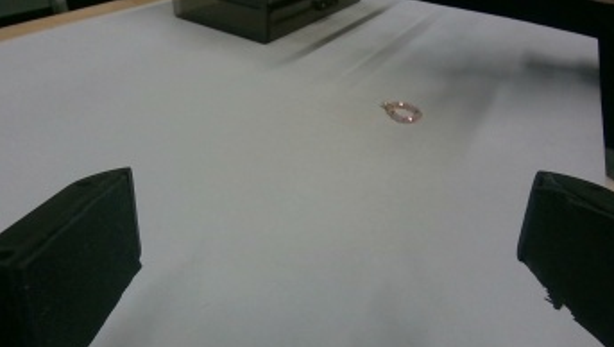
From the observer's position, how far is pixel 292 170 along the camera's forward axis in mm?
241

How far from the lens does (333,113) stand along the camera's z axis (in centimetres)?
30.1

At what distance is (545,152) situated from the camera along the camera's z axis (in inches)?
11.09

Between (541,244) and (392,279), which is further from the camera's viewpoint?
(392,279)

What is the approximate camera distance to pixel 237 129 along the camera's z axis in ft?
0.89

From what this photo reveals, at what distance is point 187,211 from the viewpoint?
0.674 feet

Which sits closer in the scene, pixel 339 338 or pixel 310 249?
pixel 339 338

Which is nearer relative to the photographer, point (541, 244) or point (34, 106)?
point (541, 244)

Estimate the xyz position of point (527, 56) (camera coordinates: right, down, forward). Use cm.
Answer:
(24.1, -12.9, 43.2)

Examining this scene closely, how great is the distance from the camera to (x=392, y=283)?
0.18m

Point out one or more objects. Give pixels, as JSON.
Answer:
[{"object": "ring", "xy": [401, 111]}]

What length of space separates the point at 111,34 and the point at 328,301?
0.36 meters

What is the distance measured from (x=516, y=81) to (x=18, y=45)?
47.4 centimetres

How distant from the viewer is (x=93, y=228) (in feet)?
0.24

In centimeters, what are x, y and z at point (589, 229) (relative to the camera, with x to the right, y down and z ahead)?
(4.7, 0.9, 6.6)

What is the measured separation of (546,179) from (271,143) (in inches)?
7.87

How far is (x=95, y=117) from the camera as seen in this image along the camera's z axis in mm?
269

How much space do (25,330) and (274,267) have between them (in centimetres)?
12.8
